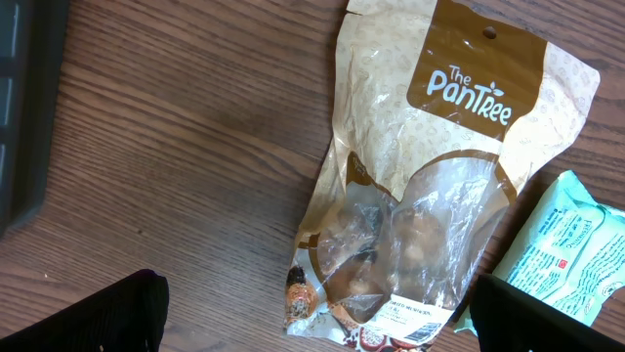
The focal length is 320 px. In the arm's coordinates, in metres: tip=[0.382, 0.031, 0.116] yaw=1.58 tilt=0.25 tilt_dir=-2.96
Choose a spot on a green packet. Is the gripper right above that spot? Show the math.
Green packet: at (562, 262)
Spot straight below the gripper: (319, 192)
Gap right in the image ≈ 0.150 m
Gap up in the image ≈ -0.035 m
Image right, in the arm's axes = (cos(yaw), sin(yaw)) = (cos(1.58), sin(1.58)) = (-0.009, 1.000)
Image up, in the arm's axes = (-sin(yaw), cos(yaw)) = (-1.000, -0.009)
Move = gap right × image right + gap up × image up = 0.150 × (-0.009, 1.000) + (-0.035) × (-1.000, -0.009) = (0.034, 0.150) m
Target = tip + move = (0.382, 0.031) + (0.034, 0.150) = (0.416, 0.181) m
Length of the move = √(0.034² + 0.150²) = 0.154 m
Lined up (within 0.02 m)? 0.154 ≥ 0.02, so no
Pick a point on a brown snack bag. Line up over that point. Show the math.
Brown snack bag: at (463, 101)
Spot straight below the gripper: (319, 192)
Gap right in the image ≈ 0.074 m
Gap up in the image ≈ 0.058 m
Image right, in the arm's axes = (cos(yaw), sin(yaw)) = (cos(1.58), sin(1.58)) = (-0.009, 1.000)
Image up, in the arm's axes = (-sin(yaw), cos(yaw)) = (-1.000, -0.009)
Move = gap right × image right + gap up × image up = 0.074 × (-0.009, 1.000) + 0.058 × (-1.000, -0.009) = (-0.059, 0.073) m
Target = tip + move = (0.382, 0.031) + (-0.059, 0.073) = (0.323, 0.104) m
Length of the move = √((-0.059)² + 0.073²) = 0.094 m
Lined up before moving (within 0.02 m)? 0.094 ≥ 0.02, so no
